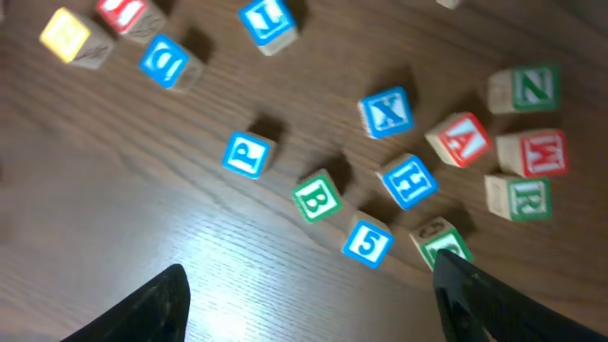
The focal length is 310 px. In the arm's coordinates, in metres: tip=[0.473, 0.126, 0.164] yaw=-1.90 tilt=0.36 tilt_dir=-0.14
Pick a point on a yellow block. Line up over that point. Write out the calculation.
Yellow block: pixel (64, 36)
Spot straight below the gripper: (315, 202)
Error right in the image ≈ -0.192 m
Error up in the image ≈ 0.125 m
Image right, in the arm's axes = (cos(yaw), sin(yaw)) = (cos(-1.90), sin(-1.90)) = (-0.323, -0.946)
Image up, in the arm's axes = (-sin(yaw), cos(yaw)) = (0.946, -0.323)
Move = error right × image right + error up × image up = -0.192 × (-0.323, -0.946) + 0.125 × (0.946, -0.323) = (0.180, 0.141) m
New position = tip + move = (0.473, 0.126) + (0.180, 0.141) = (0.653, 0.267) m
Distance to move = √(0.180² + 0.141²) = 0.229 m
Already lined up (within 0.02 m)? 0.229 ≥ 0.02, so no
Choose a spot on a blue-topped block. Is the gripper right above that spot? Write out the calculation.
Blue-topped block: pixel (385, 108)
Spot straight below the gripper: (315, 202)
Error right in the image ≈ 0.050 m
Error up in the image ≈ 0.069 m
Image right, in the arm's axes = (cos(yaw), sin(yaw)) = (cos(-1.90), sin(-1.90)) = (-0.323, -0.946)
Image up, in the arm's axes = (-sin(yaw), cos(yaw)) = (0.946, -0.323)
Move = error right × image right + error up × image up = 0.050 × (-0.323, -0.946) + 0.069 × (0.946, -0.323) = (0.049, -0.070) m
New position = tip + move = (0.473, 0.126) + (0.049, -0.070) = (0.522, 0.056) m
Distance to move = √(0.049² + (-0.070)²) = 0.085 m
Lined up (within 0.02 m)? 0.085 ≥ 0.02, so no
